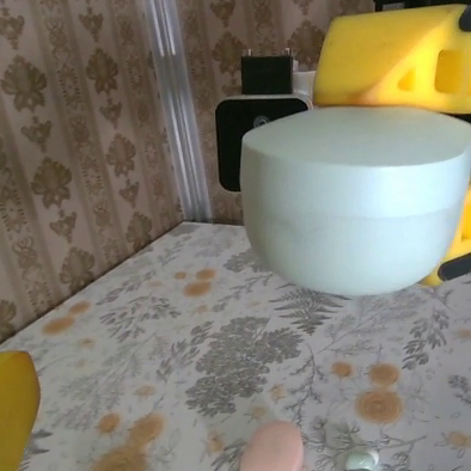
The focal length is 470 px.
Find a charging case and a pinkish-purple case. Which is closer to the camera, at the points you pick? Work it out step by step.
Charging case: pixel (355, 201), depth: about 7.0 cm
Pinkish-purple case: pixel (271, 457), depth: about 33.1 cm
Compare the depths: 7.0 < 33.1
Closer to the camera: charging case
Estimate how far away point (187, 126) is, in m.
0.86
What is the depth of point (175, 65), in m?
0.83
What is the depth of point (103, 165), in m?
0.73
